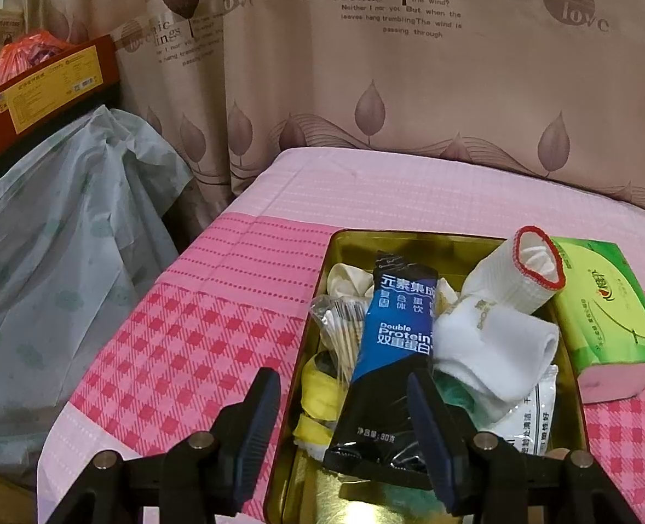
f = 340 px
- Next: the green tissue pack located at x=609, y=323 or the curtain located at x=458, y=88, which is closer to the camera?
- The nearer one is the green tissue pack.
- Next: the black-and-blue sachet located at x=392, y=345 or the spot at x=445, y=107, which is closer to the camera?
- The nearer one is the black-and-blue sachet located at x=392, y=345.
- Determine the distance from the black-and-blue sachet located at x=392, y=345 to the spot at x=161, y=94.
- roughly 70.4 centimetres
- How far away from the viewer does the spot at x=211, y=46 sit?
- Its depth is about 45.5 centimetres.
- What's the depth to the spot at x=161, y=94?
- It's 59.8 centimetres away.
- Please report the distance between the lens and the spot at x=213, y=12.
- Looks like 42.2 centimetres.
